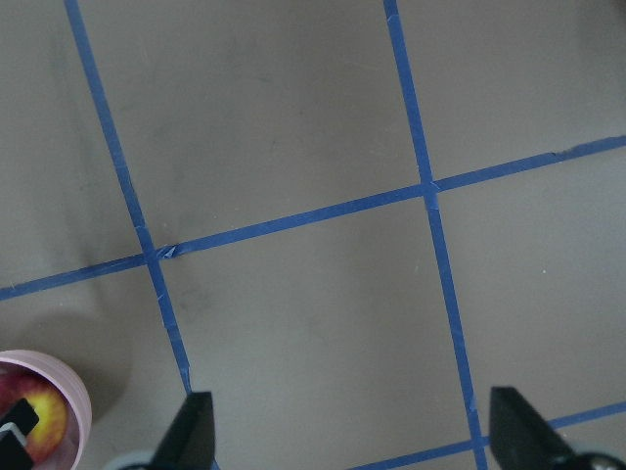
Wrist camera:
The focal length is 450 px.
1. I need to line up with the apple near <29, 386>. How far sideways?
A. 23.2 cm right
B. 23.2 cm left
B. 23.2 cm left
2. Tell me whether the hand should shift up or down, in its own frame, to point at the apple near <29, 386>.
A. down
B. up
A. down
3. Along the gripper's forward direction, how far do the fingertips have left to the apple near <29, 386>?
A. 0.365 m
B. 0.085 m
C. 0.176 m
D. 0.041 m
C. 0.176 m
